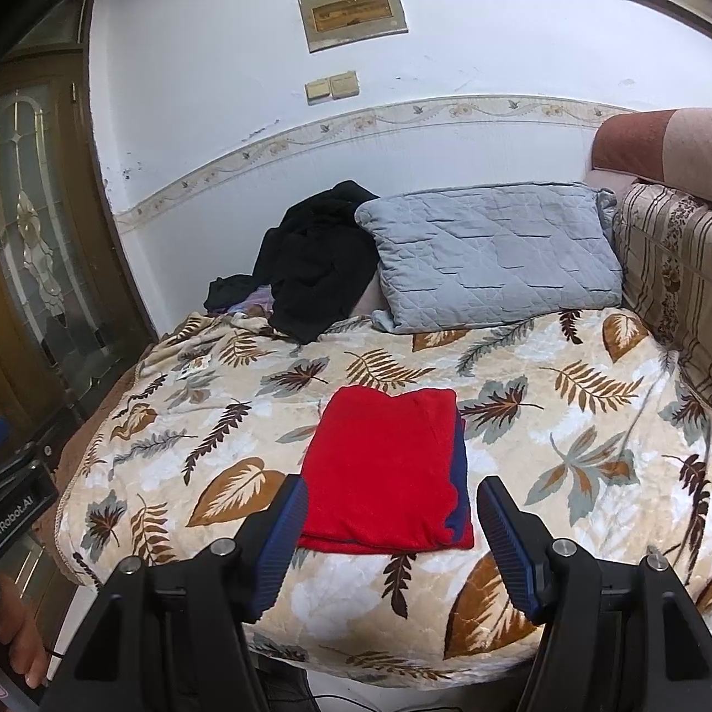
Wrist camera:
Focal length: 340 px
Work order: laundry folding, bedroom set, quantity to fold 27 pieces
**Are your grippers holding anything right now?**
No, both grippers look open and empty.

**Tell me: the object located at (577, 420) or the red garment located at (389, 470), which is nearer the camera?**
the red garment

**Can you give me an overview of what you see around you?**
I see a bed or couch covered with a cream, leaf-patterned blanket, with a folded red and blue cloth near the middle. A pale quilted pillow or cushion and a heap of black fabric rest against the white wall at the back. There is a wooden door with decorative glass on the left and striped upholstery on the right.

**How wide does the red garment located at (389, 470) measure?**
19.2cm

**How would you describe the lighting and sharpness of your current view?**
Indoor lighting, fairly sharp, wide-angle distortion

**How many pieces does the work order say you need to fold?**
The work order says 27 pieces.

